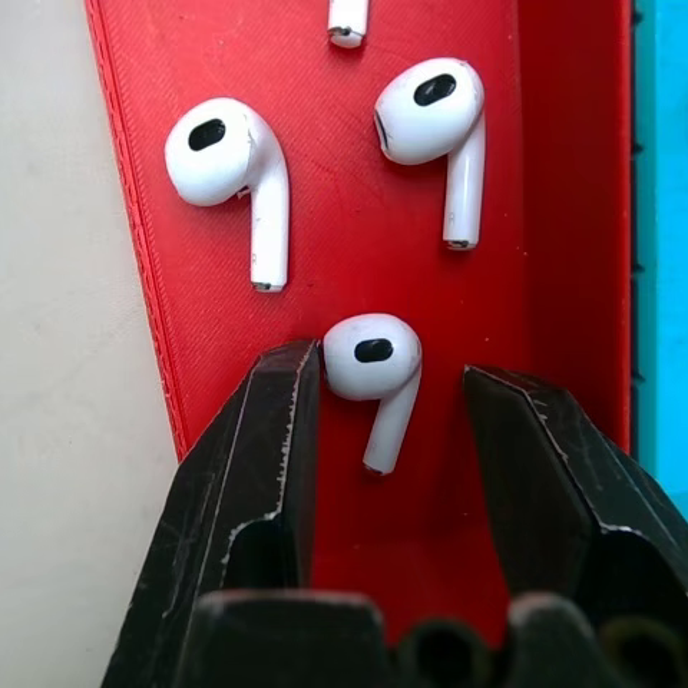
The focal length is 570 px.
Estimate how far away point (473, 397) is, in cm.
10.5
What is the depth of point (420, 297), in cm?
10.2
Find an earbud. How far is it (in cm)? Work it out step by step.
Pixel: (222, 151)
Edge pixels: (186, 113), (287, 237)
Span in the image = √((287 - 186)² + (237 - 113)²) = 160 px
True span ≈ 2.4 cm
Distance = focal length · true span / span in the image = 570 · 2.4 / 160 = 8.6 cm
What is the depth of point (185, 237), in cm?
9.6
